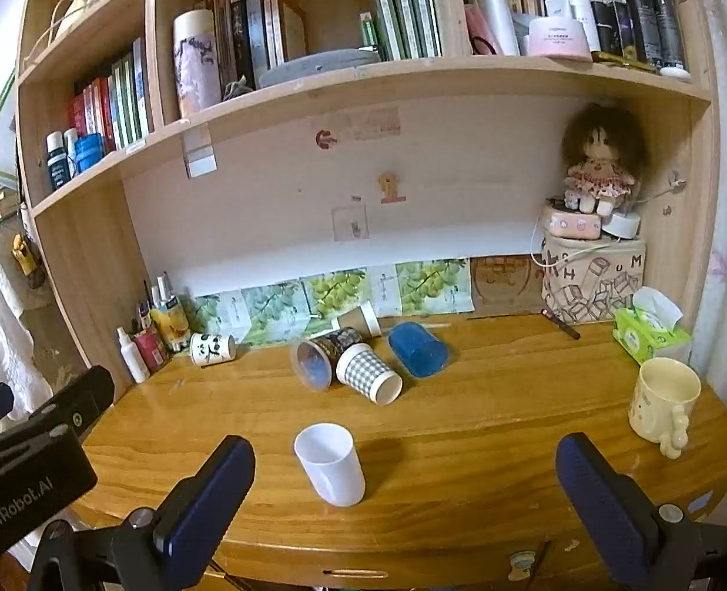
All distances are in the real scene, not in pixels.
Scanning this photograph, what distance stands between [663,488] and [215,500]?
0.455m

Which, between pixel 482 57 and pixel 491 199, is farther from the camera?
pixel 491 199

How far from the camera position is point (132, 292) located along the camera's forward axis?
2.519ft

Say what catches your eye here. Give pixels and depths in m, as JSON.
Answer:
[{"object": "cream mug", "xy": [663, 405], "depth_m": 0.299}, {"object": "green tissue pack", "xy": [650, 331], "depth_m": 0.435}]

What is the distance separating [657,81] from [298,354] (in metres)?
0.689

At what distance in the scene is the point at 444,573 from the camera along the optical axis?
32.9cm

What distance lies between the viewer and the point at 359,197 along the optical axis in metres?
0.714

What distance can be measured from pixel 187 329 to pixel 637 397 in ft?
3.013

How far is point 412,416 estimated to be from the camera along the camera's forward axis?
19.19 inches

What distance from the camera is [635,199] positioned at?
52.6 centimetres

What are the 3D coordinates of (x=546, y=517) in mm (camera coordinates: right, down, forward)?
(188, 232, 293)

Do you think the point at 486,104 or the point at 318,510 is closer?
the point at 318,510

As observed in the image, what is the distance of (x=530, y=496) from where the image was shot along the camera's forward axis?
0.324 m

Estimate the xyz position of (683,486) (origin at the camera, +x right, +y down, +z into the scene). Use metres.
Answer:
(0.369, 0.216, 0.253)

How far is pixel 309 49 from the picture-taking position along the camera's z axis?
591 millimetres

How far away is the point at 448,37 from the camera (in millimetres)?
365

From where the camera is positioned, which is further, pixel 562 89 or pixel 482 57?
pixel 562 89

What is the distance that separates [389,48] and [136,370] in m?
0.811
